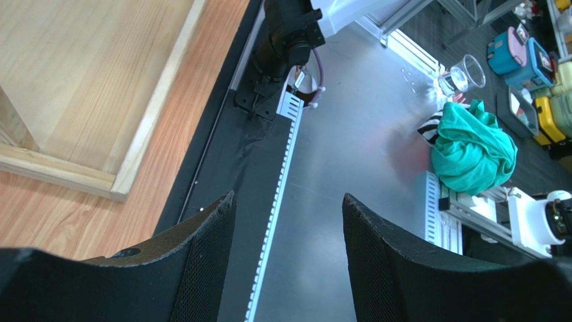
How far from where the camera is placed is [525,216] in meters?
0.725

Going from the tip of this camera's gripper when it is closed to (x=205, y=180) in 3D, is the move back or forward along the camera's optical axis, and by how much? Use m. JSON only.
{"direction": "forward", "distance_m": 0.246}

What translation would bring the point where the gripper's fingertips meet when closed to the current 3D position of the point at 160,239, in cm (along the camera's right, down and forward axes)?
(-3.9, 0.4, -6.1)

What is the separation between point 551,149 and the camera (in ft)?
10.680

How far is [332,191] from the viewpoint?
1.633ft

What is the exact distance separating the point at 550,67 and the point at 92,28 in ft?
13.850

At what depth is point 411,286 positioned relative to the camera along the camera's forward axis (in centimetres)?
6.4

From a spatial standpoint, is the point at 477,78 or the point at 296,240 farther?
the point at 477,78

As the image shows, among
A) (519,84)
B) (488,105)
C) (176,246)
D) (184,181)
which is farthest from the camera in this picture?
(519,84)

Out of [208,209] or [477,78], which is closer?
[208,209]

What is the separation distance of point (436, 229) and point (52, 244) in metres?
0.641

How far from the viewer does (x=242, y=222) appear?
0.403 metres

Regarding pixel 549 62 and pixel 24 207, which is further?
pixel 549 62

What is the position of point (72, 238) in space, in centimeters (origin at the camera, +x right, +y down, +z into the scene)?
(-23.2, 8.0, 30.6)

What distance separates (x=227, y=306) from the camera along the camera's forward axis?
362 millimetres

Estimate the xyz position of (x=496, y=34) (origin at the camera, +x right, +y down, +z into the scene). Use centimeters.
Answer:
(249.6, -156.2, 347.2)

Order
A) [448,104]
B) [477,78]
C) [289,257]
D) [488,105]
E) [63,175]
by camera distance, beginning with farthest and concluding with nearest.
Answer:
[488,105]
[477,78]
[448,104]
[289,257]
[63,175]

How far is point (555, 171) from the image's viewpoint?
10.578 ft

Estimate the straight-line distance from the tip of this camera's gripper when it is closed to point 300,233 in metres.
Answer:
0.308

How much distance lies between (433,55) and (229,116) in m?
2.647

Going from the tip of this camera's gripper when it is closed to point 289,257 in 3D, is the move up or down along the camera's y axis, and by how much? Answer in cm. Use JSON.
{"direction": "down", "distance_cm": 11.8}

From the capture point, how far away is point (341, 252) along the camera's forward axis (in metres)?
0.474

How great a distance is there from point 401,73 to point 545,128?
3395mm

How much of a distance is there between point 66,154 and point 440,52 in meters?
2.990

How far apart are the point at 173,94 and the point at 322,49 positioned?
32.0 cm

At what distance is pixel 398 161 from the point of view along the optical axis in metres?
0.611

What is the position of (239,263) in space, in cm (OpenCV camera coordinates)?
(-6.7, 13.2, 38.5)
